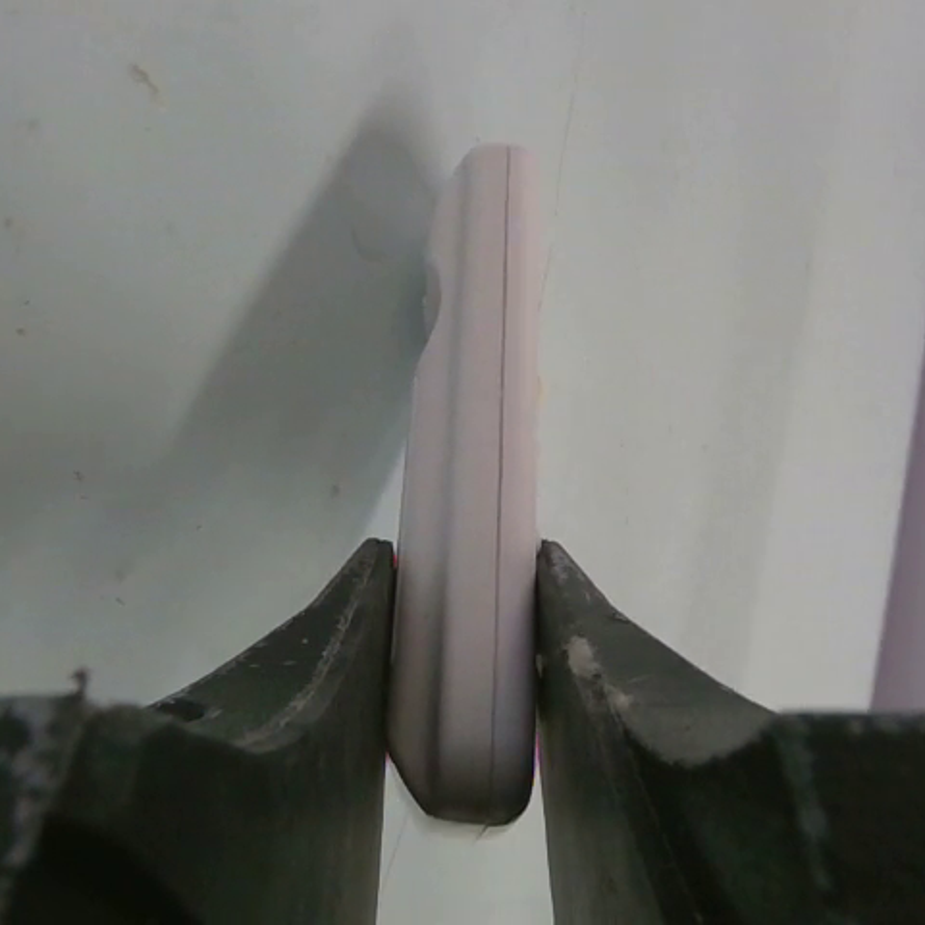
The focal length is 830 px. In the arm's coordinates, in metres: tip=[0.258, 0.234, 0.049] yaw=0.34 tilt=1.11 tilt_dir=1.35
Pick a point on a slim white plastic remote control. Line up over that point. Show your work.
Slim white plastic remote control: pixel (467, 544)
Spot straight below the gripper: (319, 542)
Offset right in the image ≈ -0.017 m (as if seen from straight overhead; perspective puts the point's pixel right of the landing spot)
Offset up in the image ≈ 0.006 m
Image right, in the arm's axes = (cos(yaw), sin(yaw)) = (cos(0.34), sin(0.34)) = (0.943, 0.333)
Image up, in the arm's axes = (-sin(yaw), cos(yaw)) = (-0.333, 0.943)
Move = offset right · image right + offset up · image up = -0.017 · (0.943, 0.333) + 0.006 · (-0.333, 0.943) = (-0.018, 0.000) m
New position = tip + move = (0.258, 0.234) + (-0.018, 0.000) = (0.240, 0.234) m
Distance to move = √((-0.018)² + 0.000²) = 0.018 m
Lined up to begin with (within 0.02 m)? 0.018 < 0.02, so yes
